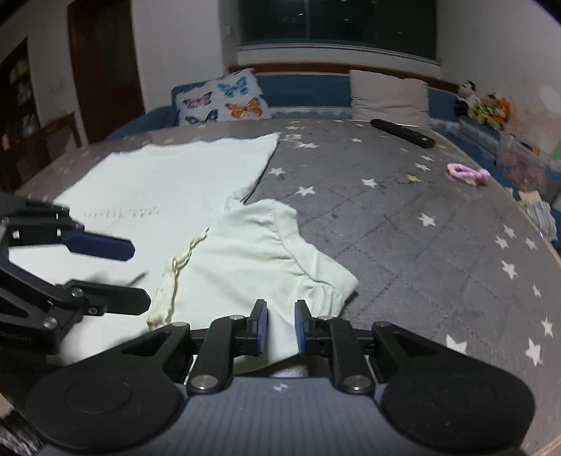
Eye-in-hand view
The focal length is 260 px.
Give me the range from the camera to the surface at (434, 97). 147cm
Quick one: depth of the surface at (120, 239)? 17cm
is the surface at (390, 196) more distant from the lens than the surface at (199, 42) Nope
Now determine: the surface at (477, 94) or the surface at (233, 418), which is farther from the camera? The surface at (477, 94)
